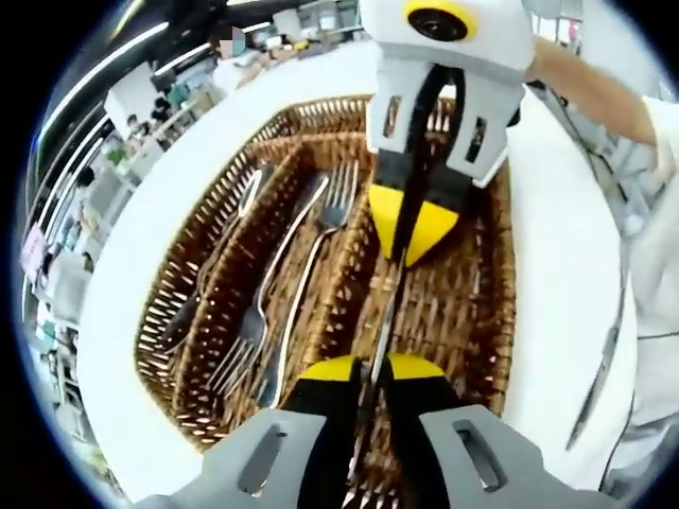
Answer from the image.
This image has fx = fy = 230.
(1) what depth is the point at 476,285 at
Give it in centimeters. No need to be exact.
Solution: about 13 centimeters
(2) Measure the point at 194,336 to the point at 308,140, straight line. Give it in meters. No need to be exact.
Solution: about 0.18 meters
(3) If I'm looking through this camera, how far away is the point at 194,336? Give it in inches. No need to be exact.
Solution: about 4 inches
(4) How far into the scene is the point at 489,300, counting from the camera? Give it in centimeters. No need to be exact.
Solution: about 11 centimeters
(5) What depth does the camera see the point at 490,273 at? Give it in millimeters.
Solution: about 119 millimeters
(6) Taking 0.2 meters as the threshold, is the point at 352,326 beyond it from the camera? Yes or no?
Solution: no
